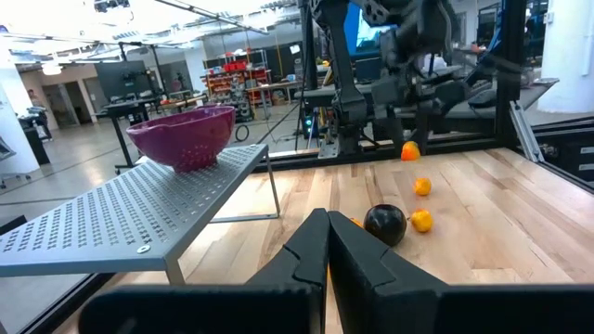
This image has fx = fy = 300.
1. Would telling the robot to swing its gripper leftward in the camera frame send it toward it or away from it, with respect to the dark ball?
away from it
2. From the camera's view, to sweep the dark ball away from the gripper, do you sweep to the left?
no
